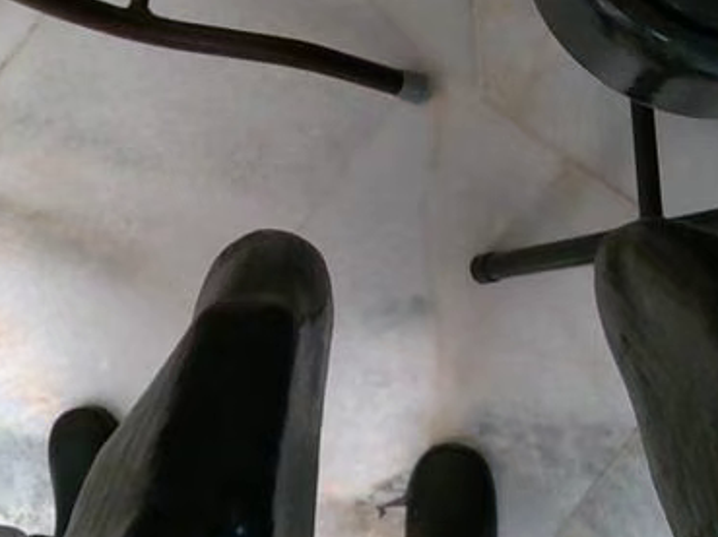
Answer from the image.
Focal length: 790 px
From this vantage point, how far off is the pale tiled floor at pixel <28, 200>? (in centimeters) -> About 68.7 cm.
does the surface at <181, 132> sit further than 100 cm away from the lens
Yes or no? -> No.
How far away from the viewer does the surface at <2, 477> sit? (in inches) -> About 26.5 in.
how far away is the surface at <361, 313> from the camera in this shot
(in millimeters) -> About 653 mm.
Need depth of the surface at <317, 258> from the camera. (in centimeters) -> About 10.5 cm.
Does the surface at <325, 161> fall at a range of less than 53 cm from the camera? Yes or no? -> No.
